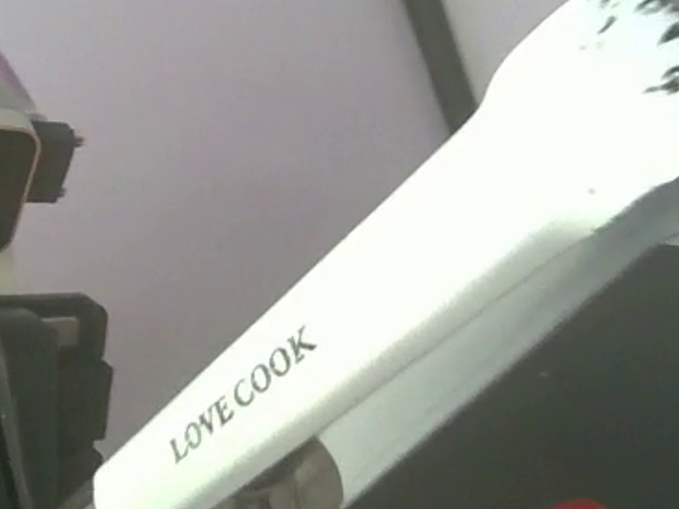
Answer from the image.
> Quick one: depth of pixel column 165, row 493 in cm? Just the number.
13.7
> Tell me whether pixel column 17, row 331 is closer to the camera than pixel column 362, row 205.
yep
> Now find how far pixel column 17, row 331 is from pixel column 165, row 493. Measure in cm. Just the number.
8.7
